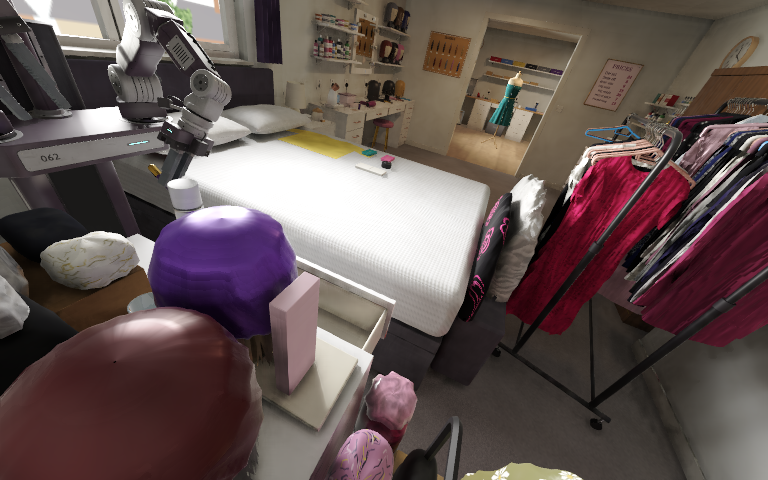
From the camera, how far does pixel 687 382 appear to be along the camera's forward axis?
1470mm

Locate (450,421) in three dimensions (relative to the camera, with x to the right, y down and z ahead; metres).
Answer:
(0.113, 0.307, 0.459)

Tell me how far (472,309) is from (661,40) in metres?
4.756

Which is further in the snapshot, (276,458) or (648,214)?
(648,214)

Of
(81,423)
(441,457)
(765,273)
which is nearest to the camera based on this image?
(81,423)

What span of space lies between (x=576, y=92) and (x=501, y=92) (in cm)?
417.2

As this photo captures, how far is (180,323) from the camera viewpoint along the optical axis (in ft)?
0.949

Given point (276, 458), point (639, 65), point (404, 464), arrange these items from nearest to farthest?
point (276, 458), point (404, 464), point (639, 65)

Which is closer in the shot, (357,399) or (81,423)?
(81,423)

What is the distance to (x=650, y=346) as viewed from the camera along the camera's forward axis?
178.6 cm

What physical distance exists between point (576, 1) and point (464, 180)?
361.9 centimetres

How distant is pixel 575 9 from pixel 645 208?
4.068m

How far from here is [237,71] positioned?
80.10 inches

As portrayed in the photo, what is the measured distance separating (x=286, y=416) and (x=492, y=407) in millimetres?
1298

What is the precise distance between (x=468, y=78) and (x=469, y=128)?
12.283ft

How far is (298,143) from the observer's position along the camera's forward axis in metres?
2.004

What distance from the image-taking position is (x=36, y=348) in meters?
0.314

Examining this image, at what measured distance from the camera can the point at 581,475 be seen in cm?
122.3

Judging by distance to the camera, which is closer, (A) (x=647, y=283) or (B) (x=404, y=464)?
(B) (x=404, y=464)

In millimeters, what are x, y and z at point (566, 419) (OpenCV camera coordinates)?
(957, 941, 1419)

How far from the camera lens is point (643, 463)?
51.65 inches

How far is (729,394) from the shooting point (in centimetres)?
126.6

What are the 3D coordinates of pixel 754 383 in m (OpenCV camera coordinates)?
(1.632, 0.632, 1.193)
